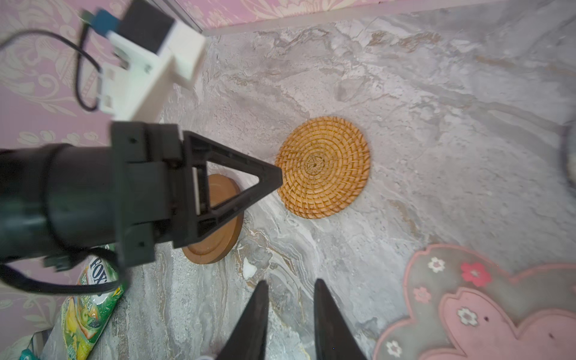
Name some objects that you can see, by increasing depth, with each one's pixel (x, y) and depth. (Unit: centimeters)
- pink flower-shaped mat: [461, 305]; 13.8 cm
- round woven rattan coaster: [324, 163]; 21.6 cm
- green Fox's candy bag: [84, 318]; 31.6 cm

